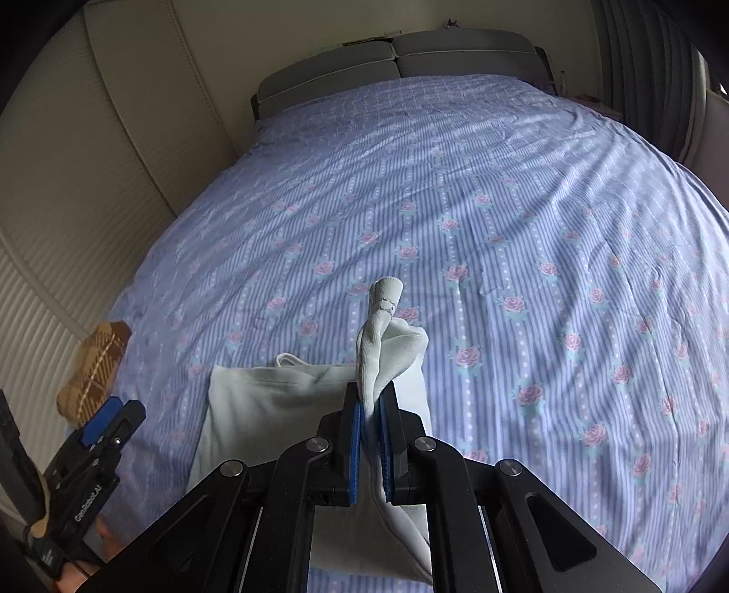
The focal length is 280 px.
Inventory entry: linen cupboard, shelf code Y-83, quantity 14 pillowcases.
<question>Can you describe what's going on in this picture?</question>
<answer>A black two-jawed gripper is pinching part of a pale piece of clothing that lies on a large bed. The bed is covered with a striped, rose-patterned sheet and has a padded headboard at the far end. Another gripper-like device with a hand near it is at the lower left.</answer>
<question>Which is further into the scene, pixel <353, 529> or pixel <507, 400>?</question>
<answer>pixel <507, 400></answer>
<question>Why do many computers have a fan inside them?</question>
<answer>The fan moves air through the computer to keep its parts from overheating.</answer>
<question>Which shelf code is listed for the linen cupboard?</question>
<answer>Y-83</answer>
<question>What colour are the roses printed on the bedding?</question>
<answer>Pink</answer>
<question>Report the depth value at pixel <527, 456>.</question>
<answer>It's about 6.4 in away.</answer>
<question>Estimate the distance between the camera and the white garment at <274, 396>.</question>
<answer>I'd estimate 9.8 in.</answer>
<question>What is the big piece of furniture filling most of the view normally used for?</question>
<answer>It is a bed, used for sleeping and resting.</answer>
